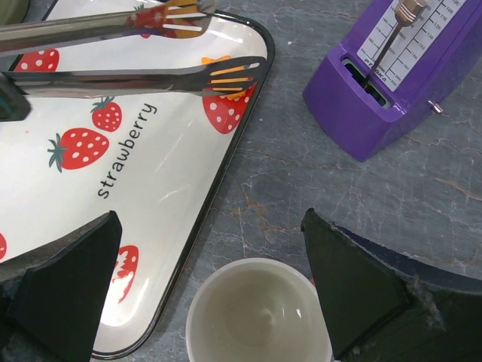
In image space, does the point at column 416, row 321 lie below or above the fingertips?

below

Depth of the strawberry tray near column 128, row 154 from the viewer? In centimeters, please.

32.7 centimeters

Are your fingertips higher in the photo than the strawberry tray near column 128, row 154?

no

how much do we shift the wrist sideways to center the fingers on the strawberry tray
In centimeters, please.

8.5 centimeters to the left

